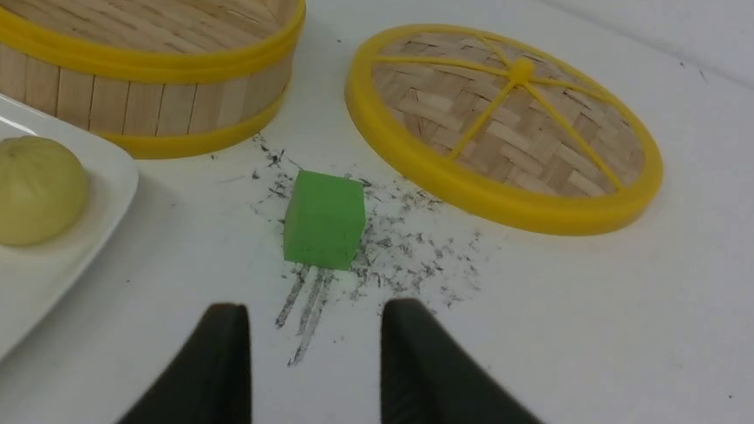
<question>Nearer to camera: the green cube at x=325, y=214, or the steamer basket at x=121, y=14?</question>
<answer>green cube</answer>
<question>Distance of the woven lid at x=492, y=122 from the lens? Give it in inches. A rough figure will do.</question>
<answer>20</answer>
<question>Let me know whether the green cube at x=325, y=214 exceeds 0.8 inches in width.</question>
<answer>yes</answer>
